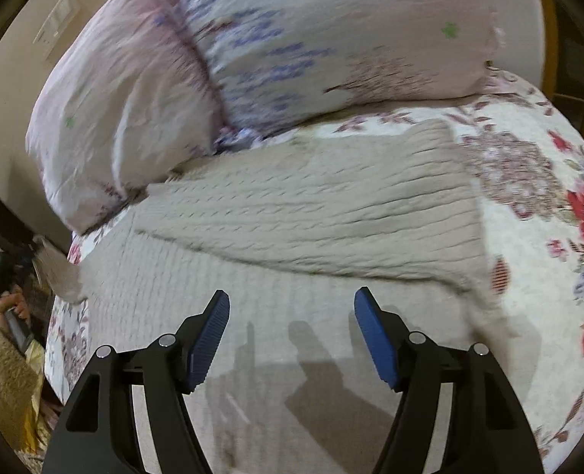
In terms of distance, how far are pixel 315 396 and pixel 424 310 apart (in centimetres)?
9.2

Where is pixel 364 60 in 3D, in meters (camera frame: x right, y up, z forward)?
(0.076, 0.185, 0.187)

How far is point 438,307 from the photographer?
0.421 ft

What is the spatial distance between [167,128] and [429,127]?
0.31 metres

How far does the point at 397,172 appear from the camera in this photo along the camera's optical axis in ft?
0.61

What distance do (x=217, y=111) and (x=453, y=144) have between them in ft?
0.94

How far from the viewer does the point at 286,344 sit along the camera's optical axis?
157 millimetres

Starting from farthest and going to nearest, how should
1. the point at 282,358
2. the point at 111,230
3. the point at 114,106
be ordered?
1. the point at 111,230
2. the point at 114,106
3. the point at 282,358

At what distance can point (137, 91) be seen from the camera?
204 mm

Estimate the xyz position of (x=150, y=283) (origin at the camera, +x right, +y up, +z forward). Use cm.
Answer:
(-16.3, -5.4, 23.3)

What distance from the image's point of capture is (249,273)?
0.20 meters

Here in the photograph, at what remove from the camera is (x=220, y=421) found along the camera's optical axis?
0.14 metres

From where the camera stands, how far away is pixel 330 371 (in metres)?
0.14

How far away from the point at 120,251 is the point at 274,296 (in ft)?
0.89

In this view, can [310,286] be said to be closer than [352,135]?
Yes

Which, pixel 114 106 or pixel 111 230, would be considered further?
pixel 111 230

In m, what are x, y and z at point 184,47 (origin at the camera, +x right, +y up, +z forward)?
(-0.135, 0.237, 0.199)

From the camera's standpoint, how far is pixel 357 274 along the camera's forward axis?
0.16m

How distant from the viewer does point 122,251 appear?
0.29 metres

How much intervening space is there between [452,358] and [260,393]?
13.3 centimetres

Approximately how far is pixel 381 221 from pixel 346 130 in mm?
131

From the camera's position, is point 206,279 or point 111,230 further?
point 111,230

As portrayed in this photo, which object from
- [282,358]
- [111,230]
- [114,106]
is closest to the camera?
[282,358]
